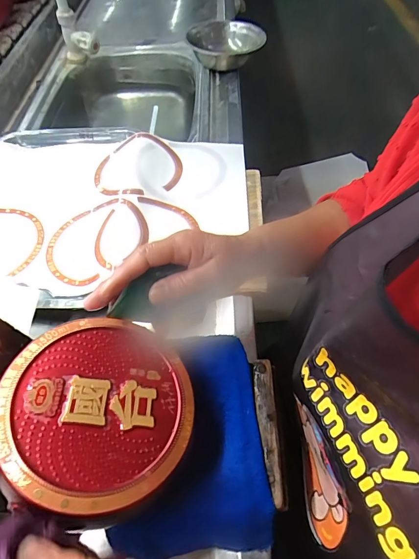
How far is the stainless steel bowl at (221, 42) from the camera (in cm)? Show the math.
Edges: (186, 38), (266, 36)
True size ~ 16.5 cm
Size in pixels = sqrt((266 - 186)**2 + (38 - 36)**2) = 80 px
Focal length ~ 360 px
Depth = focal length * true size / size in pixels = 360 * 16.5 / 80 = 74.2 cm
